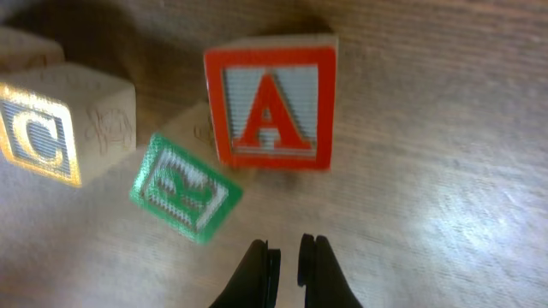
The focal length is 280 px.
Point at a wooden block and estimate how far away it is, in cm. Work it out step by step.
Location: (187, 188)
Endpoints: (151, 140), (240, 198)
Span in the image = √((240 - 151)² + (198 - 140)²) = 106 px
Real span ≈ 3.1 cm
Distance = focal length · real span / span in the image = 280 · 3.1 / 106 = 8.2 cm
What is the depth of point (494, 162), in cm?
9.0
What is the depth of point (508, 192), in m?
0.093
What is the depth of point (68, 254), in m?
0.171
